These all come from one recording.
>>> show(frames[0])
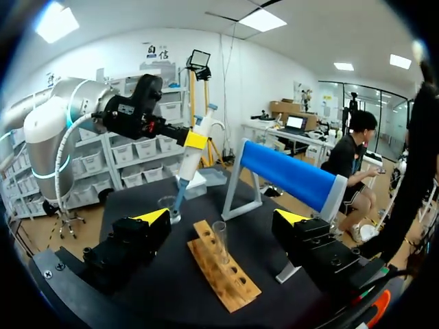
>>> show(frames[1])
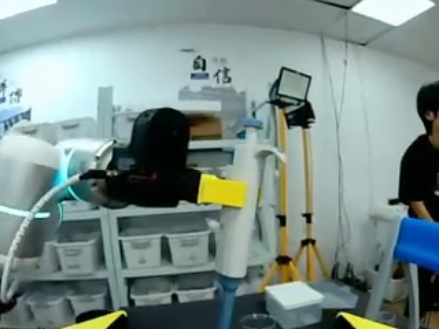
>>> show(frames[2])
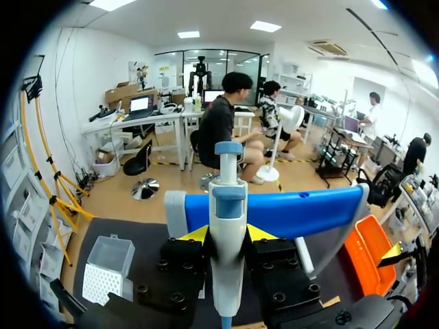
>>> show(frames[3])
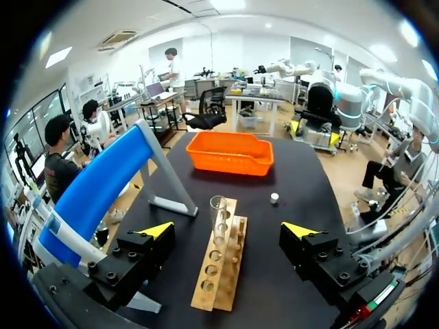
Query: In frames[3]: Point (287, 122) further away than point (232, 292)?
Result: Yep
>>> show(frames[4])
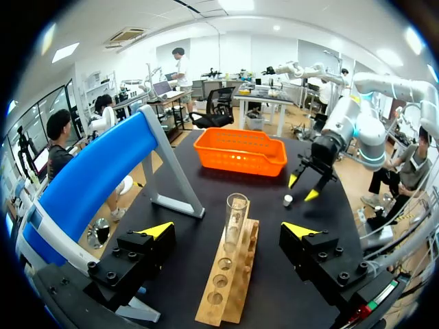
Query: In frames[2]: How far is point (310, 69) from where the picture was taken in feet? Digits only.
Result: 10.8
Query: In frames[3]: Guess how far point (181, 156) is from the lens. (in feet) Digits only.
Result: 2.0
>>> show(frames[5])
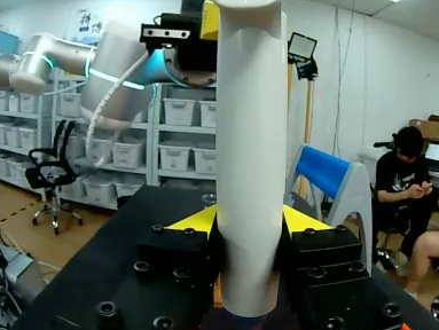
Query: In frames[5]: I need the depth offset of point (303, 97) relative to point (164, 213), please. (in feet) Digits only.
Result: 5.8
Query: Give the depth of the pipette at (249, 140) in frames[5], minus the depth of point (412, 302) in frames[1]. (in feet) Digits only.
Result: -1.1
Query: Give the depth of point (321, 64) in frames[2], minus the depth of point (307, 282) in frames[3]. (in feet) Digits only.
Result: 9.6
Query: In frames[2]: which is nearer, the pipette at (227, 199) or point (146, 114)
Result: pipette at (227, 199)
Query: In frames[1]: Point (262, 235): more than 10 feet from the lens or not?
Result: Nope
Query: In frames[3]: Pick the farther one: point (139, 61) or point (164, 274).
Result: point (139, 61)
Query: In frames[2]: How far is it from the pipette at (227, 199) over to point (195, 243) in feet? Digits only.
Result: 0.1
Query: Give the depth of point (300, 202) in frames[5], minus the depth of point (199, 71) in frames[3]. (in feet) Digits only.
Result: -10.6
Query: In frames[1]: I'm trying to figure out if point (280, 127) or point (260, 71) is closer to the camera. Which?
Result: point (280, 127)
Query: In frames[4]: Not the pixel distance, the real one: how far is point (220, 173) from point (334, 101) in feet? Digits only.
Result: 7.7
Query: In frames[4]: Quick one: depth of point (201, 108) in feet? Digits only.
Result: 11.6
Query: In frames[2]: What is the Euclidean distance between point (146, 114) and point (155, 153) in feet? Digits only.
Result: 3.0
